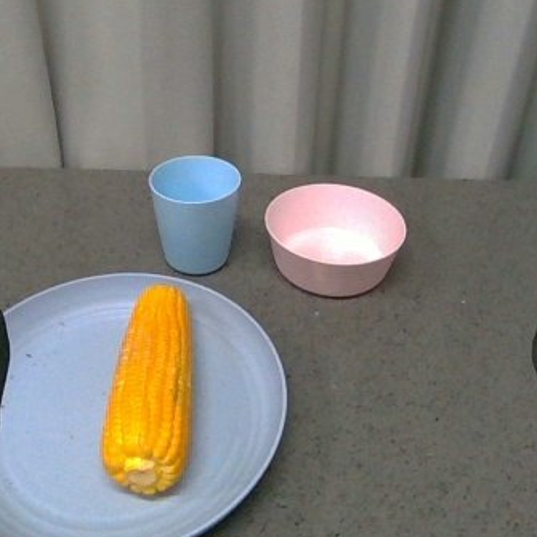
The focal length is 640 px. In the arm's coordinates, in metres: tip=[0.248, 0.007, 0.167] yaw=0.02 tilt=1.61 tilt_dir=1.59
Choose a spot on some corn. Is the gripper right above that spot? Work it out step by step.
Corn: at (146, 432)
Going straight down, the gripper lands: below the image
Offset right in the image ~ -0.049 m
Offset up in the image ~ 0.173 m
Image right, in the arm's axes = (cos(yaw), sin(yaw)) = (cos(0.02), sin(0.02)) = (1.000, 0.020)
Image up, in the arm's axes = (-sin(yaw), cos(yaw)) = (-0.020, 1.000)
Move = offset right * image right + offset up * image up = -0.049 * (1.000, 0.020) + 0.173 * (-0.020, 1.000) = (-0.052, 0.172) m
Target = tip + move = (0.248, 0.007) + (-0.052, 0.172) = (0.196, 0.179) m
Length of the move = sqrt((-0.052)**2 + 0.172**2) = 0.180 m
Lined up (within 0.02 m)? 0.180 >= 0.02, so no
